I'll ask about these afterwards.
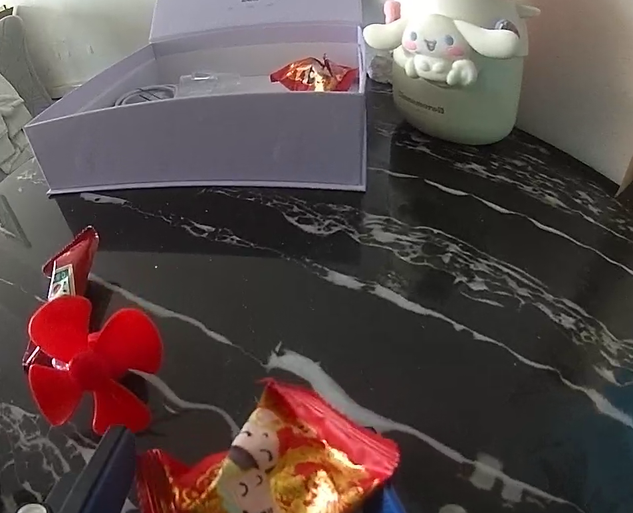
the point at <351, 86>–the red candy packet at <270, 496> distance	30 centimetres
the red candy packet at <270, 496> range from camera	9 centimetres
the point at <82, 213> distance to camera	23 centimetres
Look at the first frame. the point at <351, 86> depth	31 centimetres
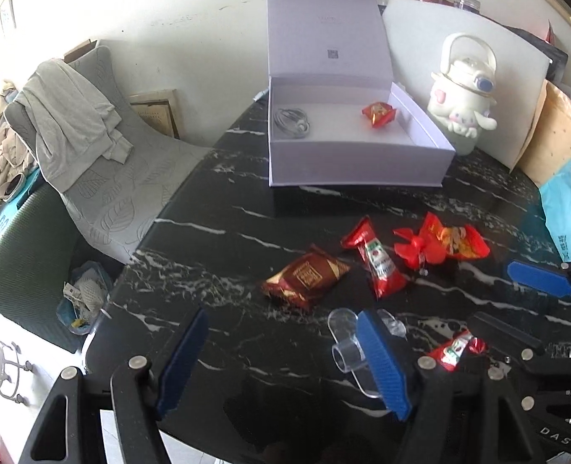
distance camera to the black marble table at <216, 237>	25 centimetres
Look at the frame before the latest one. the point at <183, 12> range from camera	38 centimetres
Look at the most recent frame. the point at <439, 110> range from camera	28 centimetres
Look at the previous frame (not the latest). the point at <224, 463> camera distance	9 centimetres
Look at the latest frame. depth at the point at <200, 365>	18 centimetres
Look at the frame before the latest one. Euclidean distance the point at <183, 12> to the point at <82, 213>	28 centimetres
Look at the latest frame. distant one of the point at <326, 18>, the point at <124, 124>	The point at <124, 124>
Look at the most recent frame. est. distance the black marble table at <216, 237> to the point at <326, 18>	45 centimetres
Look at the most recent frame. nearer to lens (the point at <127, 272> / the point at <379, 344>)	The point at <379, 344>
